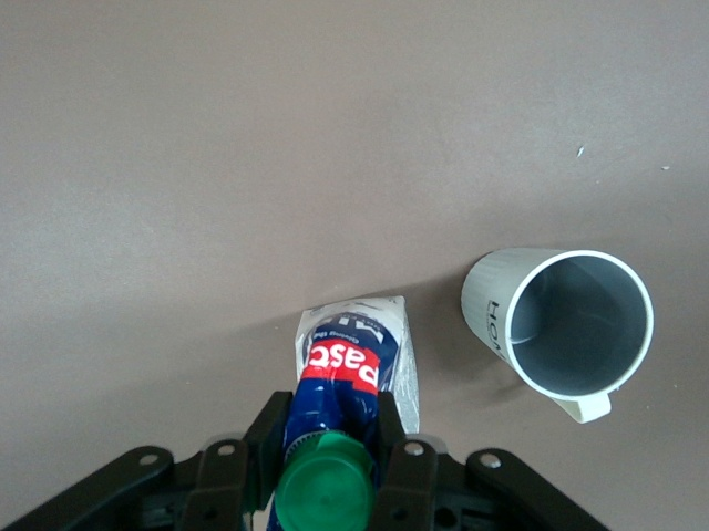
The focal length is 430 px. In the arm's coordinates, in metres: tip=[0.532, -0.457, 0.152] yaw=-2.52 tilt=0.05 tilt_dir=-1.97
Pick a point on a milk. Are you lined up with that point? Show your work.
Milk: at (352, 365)
Spot straight below the gripper: (331, 432)
Gap right in the image ≈ 0.010 m
Gap up in the image ≈ 0.024 m
Image right, in the arm's axes = (cos(yaw), sin(yaw)) = (cos(-2.52), sin(-2.52)) = (-0.813, -0.582)
Image up, in the arm's axes = (-sin(yaw), cos(yaw)) = (0.582, -0.813)
Move = gap right · image right + gap up · image up = 0.010 · (-0.813, -0.582) + 0.024 · (0.582, -0.813) = (0.006, -0.025) m
New position = tip + move = (0.532, -0.457) + (0.006, -0.025) = (0.538, -0.482) m
Length of the move = √(0.006² + (-0.025)²) = 0.026 m
Lined up (within 0.02 m)? 0.026 ≥ 0.02, so no
